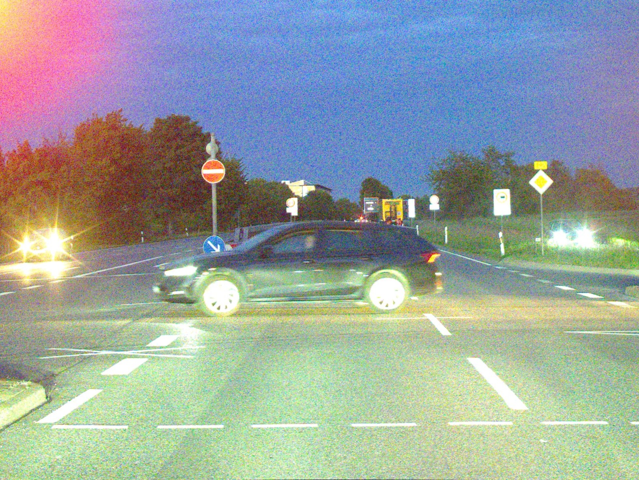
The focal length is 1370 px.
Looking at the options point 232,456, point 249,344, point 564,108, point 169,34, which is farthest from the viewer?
point 564,108

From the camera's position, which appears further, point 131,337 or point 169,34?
point 169,34

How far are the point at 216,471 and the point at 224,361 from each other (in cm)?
632

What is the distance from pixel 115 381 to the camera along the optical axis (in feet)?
42.3

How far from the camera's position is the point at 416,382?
1275cm

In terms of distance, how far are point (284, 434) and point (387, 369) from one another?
432cm

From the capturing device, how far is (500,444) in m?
9.24

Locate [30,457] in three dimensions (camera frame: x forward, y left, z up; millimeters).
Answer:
(8762, 1841, -1376)

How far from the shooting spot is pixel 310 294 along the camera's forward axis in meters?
21.5

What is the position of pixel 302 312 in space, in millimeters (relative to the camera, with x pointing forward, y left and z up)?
(22387, 271, -1169)

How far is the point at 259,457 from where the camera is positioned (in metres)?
8.76

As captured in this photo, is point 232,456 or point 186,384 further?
point 186,384

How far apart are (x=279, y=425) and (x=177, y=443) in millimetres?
1169

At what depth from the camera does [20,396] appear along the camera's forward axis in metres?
10.7

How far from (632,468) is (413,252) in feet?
44.7

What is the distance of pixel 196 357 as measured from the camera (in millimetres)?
14977

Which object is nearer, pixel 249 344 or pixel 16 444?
pixel 16 444

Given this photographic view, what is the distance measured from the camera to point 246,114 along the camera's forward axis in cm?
3506

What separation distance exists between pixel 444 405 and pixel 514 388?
4.04ft

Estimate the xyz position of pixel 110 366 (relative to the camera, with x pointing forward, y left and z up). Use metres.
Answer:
(14.15, 2.15, -1.30)

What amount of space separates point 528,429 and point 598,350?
629 centimetres

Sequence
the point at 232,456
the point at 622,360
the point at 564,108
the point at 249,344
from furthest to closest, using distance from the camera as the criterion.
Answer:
the point at 564,108
the point at 249,344
the point at 622,360
the point at 232,456

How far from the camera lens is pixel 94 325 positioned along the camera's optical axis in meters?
19.9
